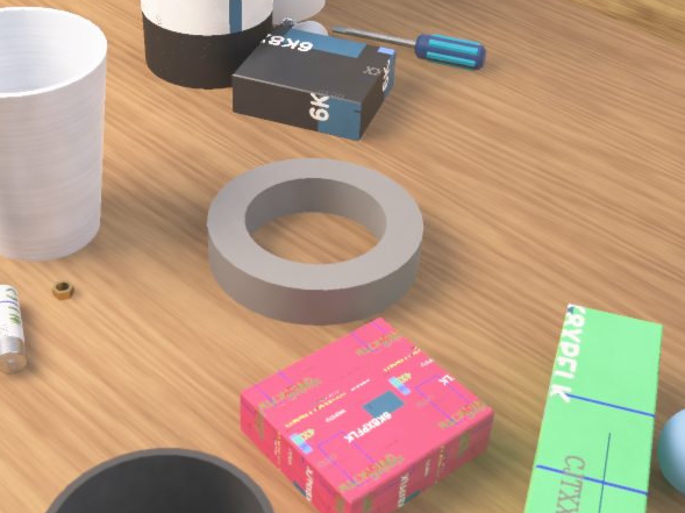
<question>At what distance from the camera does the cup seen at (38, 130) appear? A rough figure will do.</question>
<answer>Roughly 514 millimeters.</answer>
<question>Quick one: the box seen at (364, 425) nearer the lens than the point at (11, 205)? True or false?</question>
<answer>True</answer>
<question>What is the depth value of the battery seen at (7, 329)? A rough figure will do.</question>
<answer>Close to 513 millimeters.</answer>
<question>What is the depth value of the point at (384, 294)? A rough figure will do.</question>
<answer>Depth: 550 millimeters.</answer>
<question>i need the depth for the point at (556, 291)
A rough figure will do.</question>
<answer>Its depth is about 576 millimeters.</answer>
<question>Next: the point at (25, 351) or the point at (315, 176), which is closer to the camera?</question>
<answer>the point at (25, 351)</answer>
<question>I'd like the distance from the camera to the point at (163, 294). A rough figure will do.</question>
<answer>It's roughly 559 millimeters from the lens.</answer>
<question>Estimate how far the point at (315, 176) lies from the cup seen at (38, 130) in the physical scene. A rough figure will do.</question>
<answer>160 millimeters or so.</answer>
